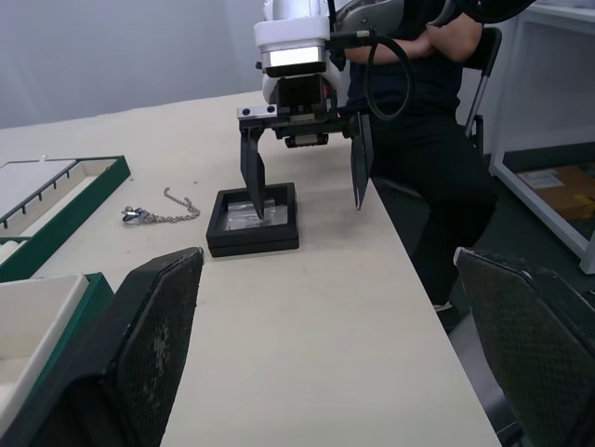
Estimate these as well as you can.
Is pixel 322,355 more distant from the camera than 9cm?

Yep.

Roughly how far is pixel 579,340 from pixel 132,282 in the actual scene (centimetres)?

Approximately 8.0cm.

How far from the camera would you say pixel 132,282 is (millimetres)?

Approximately 72mm.

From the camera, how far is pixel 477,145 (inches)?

Approximately 41.0in.

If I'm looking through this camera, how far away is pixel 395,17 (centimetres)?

Approximately 31.7cm.

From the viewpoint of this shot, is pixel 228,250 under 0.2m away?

Nope.

